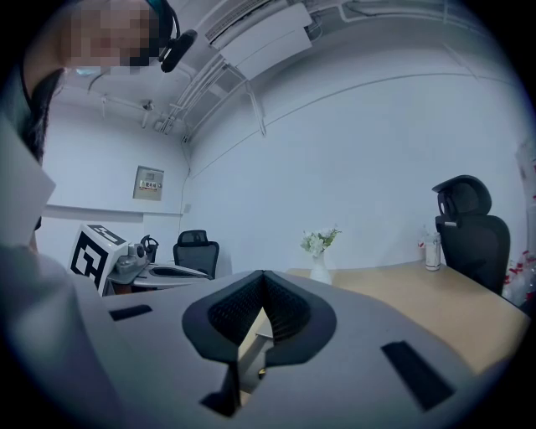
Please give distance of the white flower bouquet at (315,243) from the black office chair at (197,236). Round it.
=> Just about 1.23 m.
